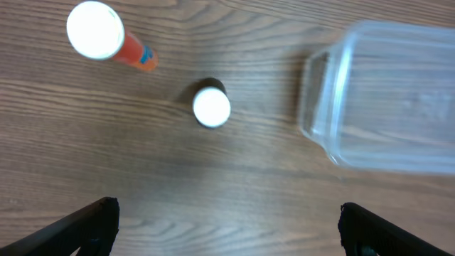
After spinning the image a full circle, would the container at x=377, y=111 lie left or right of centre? right
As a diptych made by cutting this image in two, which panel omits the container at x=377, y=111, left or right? left
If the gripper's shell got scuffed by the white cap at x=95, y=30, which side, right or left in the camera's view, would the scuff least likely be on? right
